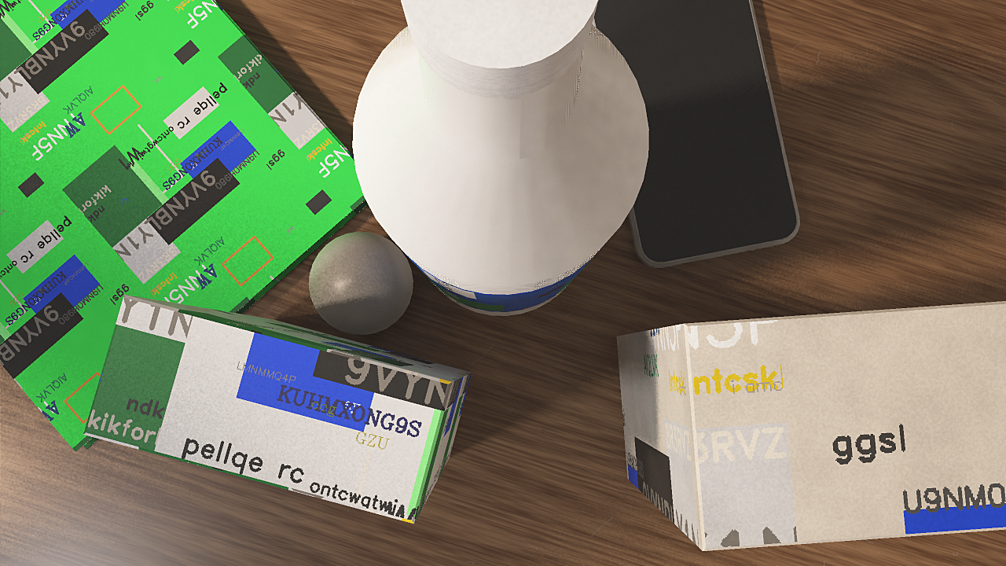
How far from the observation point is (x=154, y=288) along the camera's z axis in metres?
0.432

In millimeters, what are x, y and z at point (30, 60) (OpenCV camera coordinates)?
(-203, -96, 439)

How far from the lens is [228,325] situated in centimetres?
26.8

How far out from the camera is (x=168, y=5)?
441mm

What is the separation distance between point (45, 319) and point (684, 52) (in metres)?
0.296

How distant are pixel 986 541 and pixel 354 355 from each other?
1.021 feet

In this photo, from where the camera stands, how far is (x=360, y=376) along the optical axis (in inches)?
10.49

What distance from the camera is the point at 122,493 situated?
438 millimetres

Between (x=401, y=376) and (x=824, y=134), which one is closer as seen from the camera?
(x=401, y=376)

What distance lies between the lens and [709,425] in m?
0.276

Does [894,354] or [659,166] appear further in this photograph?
[659,166]

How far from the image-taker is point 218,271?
1.420 feet

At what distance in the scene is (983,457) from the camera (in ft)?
0.902

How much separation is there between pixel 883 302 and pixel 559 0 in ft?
1.119

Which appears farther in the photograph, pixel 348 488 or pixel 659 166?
pixel 659 166

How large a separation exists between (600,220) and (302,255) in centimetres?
22.5

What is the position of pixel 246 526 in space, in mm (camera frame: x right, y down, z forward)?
(-110, 104, 437)

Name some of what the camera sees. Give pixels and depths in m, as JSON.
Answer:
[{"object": "box", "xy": [278, 405], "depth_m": 0.266}]
